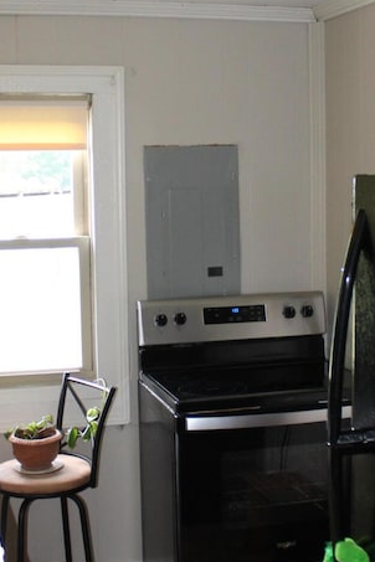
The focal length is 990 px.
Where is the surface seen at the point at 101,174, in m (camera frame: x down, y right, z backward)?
(-0.42, -0.34, -3.86)

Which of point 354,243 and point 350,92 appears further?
point 350,92

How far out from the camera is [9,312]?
391 cm

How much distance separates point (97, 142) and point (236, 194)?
1.99 ft

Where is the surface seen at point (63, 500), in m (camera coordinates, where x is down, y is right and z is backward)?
(0.79, -0.45, -3.59)

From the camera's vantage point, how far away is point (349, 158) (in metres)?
3.85

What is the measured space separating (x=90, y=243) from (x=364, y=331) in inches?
80.4

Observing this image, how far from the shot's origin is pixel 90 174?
12.7ft

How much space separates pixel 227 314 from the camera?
156 inches

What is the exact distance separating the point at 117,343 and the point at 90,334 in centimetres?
13

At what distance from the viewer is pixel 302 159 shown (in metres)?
4.08

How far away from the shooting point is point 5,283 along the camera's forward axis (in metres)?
3.89

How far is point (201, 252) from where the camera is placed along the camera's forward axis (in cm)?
399

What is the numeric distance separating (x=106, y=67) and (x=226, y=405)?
1403 mm

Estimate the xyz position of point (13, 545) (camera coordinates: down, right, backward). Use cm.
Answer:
(103, -68, -389)

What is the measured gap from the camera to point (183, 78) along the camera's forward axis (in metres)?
3.92

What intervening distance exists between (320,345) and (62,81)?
1478mm

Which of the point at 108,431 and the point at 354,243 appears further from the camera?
the point at 108,431

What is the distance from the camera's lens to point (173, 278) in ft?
13.0

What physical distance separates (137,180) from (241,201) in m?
0.44
